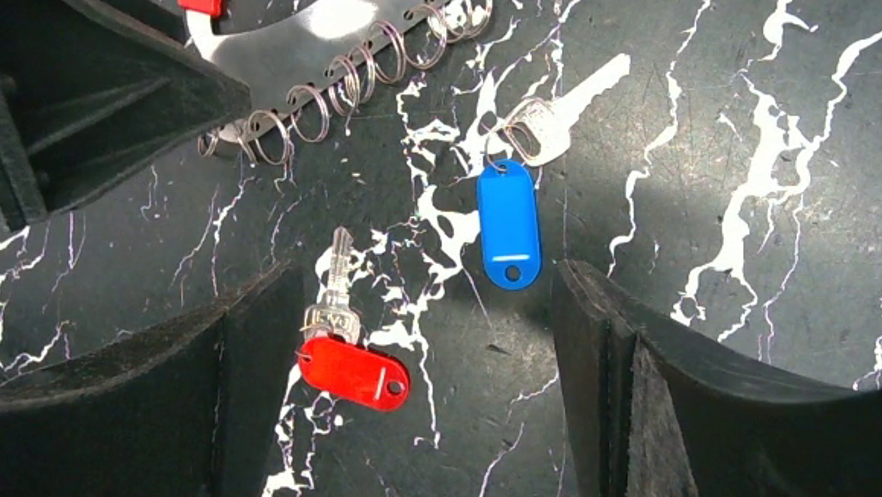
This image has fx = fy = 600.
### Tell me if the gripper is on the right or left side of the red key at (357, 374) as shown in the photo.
right

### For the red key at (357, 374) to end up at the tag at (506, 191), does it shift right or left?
right

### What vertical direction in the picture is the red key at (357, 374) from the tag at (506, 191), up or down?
down

